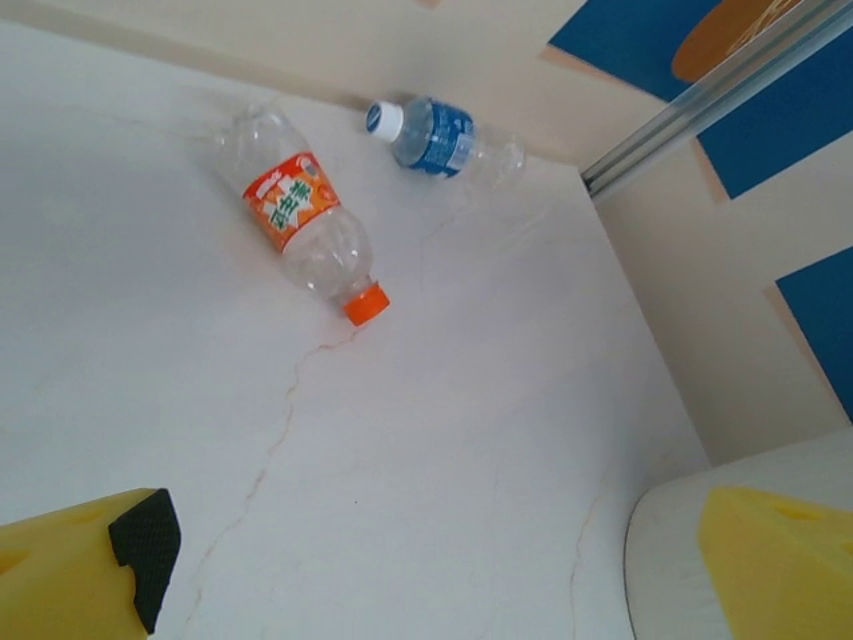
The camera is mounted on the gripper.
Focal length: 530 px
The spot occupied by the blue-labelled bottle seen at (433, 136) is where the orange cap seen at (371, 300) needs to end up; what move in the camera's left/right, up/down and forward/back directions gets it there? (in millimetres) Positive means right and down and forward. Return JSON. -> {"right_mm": 43, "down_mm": -143, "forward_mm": 99}
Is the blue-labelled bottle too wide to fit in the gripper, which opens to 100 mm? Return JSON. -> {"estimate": false}
